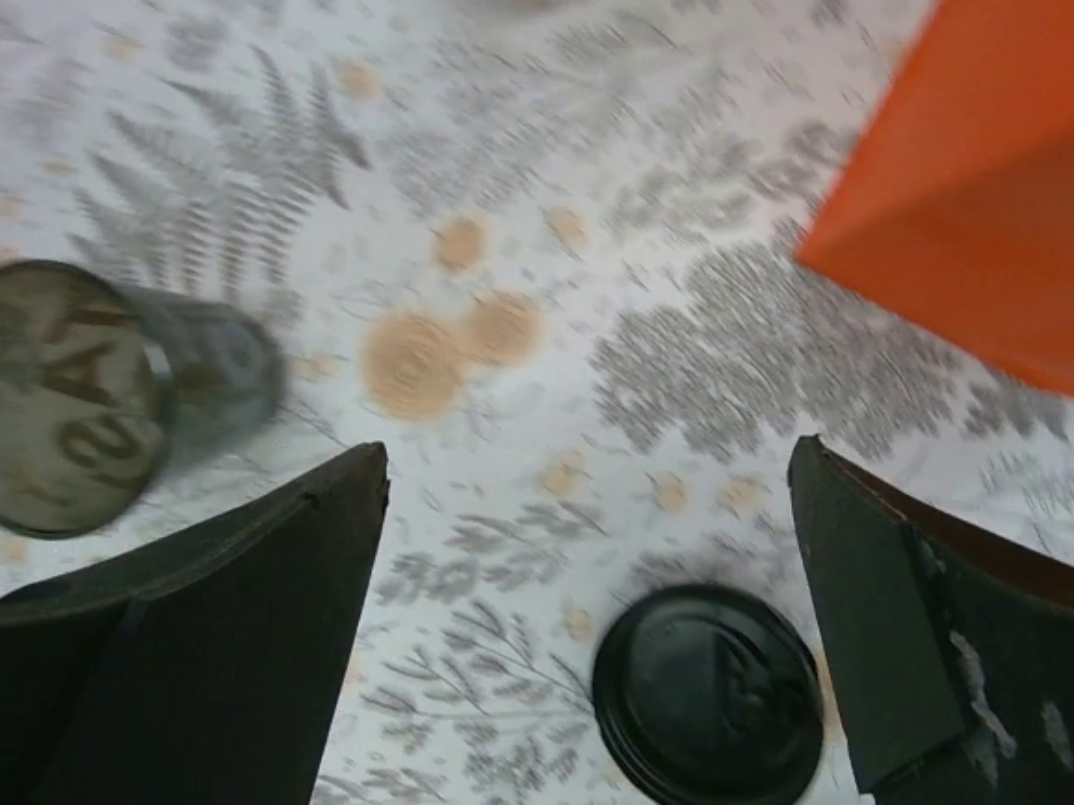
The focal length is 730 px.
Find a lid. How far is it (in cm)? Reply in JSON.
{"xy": [703, 688], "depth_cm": 29.2}
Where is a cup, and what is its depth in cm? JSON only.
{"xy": [130, 382], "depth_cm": 22.2}
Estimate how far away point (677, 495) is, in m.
0.30
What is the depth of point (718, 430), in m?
0.30
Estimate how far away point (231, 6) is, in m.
0.31
